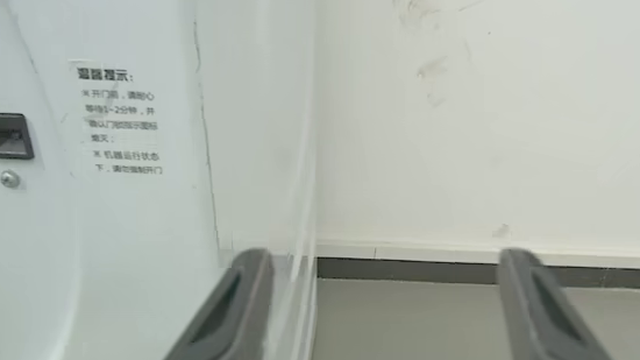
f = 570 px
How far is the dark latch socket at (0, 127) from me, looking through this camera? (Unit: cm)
26.9 cm

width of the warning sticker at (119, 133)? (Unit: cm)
3.3 cm

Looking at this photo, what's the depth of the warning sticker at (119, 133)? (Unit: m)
0.249 m

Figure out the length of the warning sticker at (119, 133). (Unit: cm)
4.9 cm

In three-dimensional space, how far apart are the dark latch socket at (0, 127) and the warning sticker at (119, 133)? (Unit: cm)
7.0 cm

